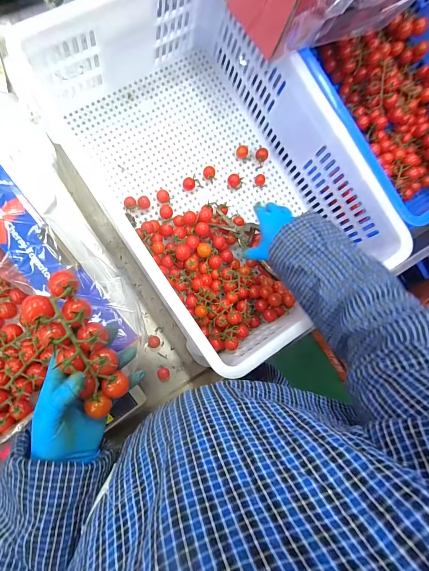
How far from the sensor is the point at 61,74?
1.810 ft

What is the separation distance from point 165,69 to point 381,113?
0.475 meters

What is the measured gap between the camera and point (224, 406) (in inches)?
10.63

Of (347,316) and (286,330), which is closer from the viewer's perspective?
(347,316)

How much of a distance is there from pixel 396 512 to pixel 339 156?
54.8 cm

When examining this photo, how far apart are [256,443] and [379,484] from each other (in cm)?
8.0

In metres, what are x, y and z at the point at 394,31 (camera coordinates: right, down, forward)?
(0.378, -0.535, 0.748)

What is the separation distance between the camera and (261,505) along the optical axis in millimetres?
176

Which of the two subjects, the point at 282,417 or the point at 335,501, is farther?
the point at 282,417

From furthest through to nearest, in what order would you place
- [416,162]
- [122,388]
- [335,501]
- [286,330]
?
[416,162], [286,330], [122,388], [335,501]

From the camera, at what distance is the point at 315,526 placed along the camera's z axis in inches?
6.44

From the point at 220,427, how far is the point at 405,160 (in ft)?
2.404

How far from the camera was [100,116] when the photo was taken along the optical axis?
2.066 feet

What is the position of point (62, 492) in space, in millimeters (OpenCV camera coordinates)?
(-136, 187, 236)

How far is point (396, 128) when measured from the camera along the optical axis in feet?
2.558

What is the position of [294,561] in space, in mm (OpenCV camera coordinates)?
(41, 145, 146)

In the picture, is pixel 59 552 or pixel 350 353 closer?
pixel 59 552

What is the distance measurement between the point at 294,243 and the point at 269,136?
0.353m

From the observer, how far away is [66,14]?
47.7 centimetres

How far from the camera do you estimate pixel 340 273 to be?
1.342ft

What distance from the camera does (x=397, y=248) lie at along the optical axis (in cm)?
56.1

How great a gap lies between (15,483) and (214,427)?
7.42 inches

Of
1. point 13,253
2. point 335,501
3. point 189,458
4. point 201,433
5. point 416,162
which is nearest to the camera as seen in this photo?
point 335,501
